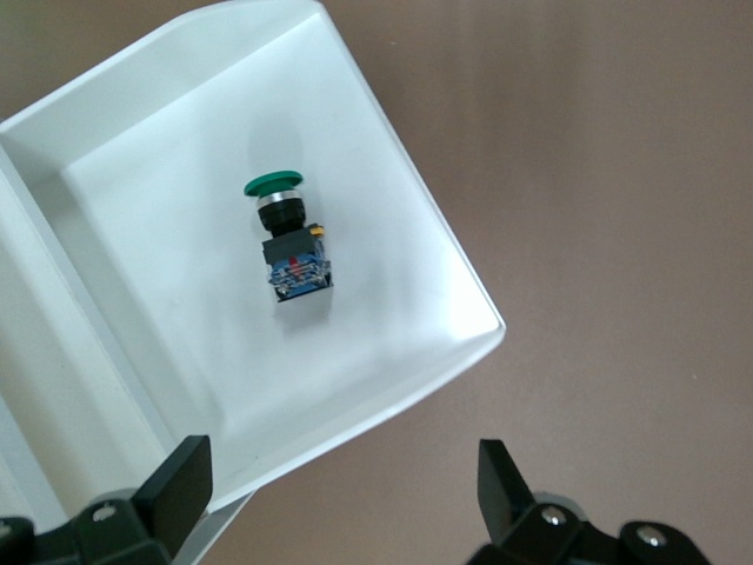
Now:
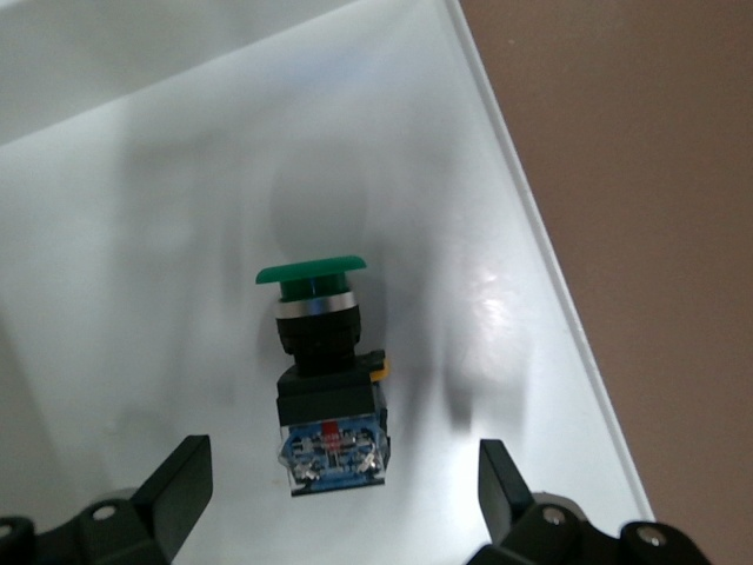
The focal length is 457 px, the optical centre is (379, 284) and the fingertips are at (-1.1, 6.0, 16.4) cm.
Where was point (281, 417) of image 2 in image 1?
[266, 259]
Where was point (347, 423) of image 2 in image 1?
[301, 257]
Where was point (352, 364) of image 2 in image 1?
[300, 226]
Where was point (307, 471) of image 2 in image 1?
[284, 287]
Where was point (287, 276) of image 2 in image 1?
[258, 182]
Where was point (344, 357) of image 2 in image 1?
[294, 222]
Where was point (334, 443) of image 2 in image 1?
[296, 268]
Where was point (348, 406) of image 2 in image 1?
[301, 248]
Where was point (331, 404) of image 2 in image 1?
[291, 248]
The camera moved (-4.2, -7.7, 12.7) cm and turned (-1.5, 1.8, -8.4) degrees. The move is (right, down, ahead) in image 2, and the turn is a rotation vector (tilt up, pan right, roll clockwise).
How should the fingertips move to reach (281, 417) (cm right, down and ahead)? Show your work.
Same point in image 1: (266, 259)
Lens distortion: small
Without the rotation = (266, 259) rotated by (1.5, -1.8, 8.4) degrees = (256, 229)
Shift in y = 229 - 417 = -188 px
Pixels from centre = 229 - 284 = -55 px
Depth = (focal length * move down - pixels from centre * move ahead) / shift = (457 * (-7.7) - (-55) * 12.7) / (-188) = (-3518.9 - (-698.5)) / (-188) = -2820.4 / (-188) = 15.0 cm
Right of the camera = (x - centre x) * depth / focal length = (281 - 379) * 15.0 / 457 = -3.2 cm
Down from the camera = (y - centre y) * depth / focal length = (417 - 284) * 15.0 / 457 = 4.4 cm
From the fingertips = (right, down, depth) - fingertips = (-3.2, 4.4, 15.0) - (-1.1, 6.0, 16.4) = (-2.1, -1.6, -1.4) cm
Between the fingers? maybe
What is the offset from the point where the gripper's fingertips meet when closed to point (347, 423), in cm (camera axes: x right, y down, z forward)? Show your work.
Same point in image 1: (301, 257)
Lens distortion: small
Without the rotation = (301, 257) rotated by (1.5, -1.8, 8.4) degrees = (292, 233)
Shift in y = 233 - 423 = -190 px
Pixels from centre = 233 - 284 = -51 px
Depth = (focal length * move down - pixels from centre * move ahead) / shift = (457 * (-7.7) - (-51) * 12.7) / (-190) = (-3518.9 - (-647.7)) / (-190) = -2871.2 / (-190) = 15.1 cm
Right of the camera = (x - centre x) * depth / focal length = (347 - 379) * 15.1 / 457 = -1.1 cm
Down from the camera = (y - centre y) * depth / focal length = (423 - 284) * 15.1 / 457 = 4.6 cm
From the fingertips = (right, down, depth) - fingertips = (-1.1, 4.6, 15.1) - (-1.1, 6.0, 16.4) = (0.0, -1.4, -1.3) cm
Between the fingers? maybe
